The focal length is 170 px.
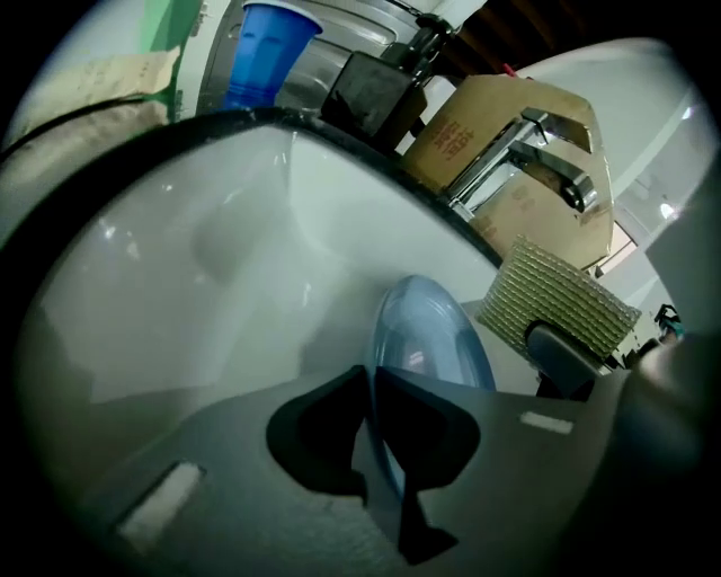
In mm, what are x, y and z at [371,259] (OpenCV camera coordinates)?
(9, -31, 207)

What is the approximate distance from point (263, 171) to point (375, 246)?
0.441ft

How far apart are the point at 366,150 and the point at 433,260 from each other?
0.496 feet

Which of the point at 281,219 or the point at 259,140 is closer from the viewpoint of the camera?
the point at 259,140

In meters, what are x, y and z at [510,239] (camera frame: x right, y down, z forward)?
(0.322, -0.099, 0.298)

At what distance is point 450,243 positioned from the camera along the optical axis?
197 millimetres

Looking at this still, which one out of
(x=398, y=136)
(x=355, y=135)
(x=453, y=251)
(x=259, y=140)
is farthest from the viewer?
(x=453, y=251)

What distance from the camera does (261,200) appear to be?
117 millimetres

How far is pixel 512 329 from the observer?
0.361ft

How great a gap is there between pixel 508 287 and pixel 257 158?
0.21m

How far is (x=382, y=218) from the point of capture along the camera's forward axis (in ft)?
0.57

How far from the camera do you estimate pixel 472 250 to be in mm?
203

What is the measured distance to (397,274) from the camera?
0.736ft

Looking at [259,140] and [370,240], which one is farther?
[370,240]

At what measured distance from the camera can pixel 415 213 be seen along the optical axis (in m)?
0.17

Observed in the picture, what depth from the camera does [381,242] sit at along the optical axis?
0.633ft

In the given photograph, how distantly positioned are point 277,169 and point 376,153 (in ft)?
0.28
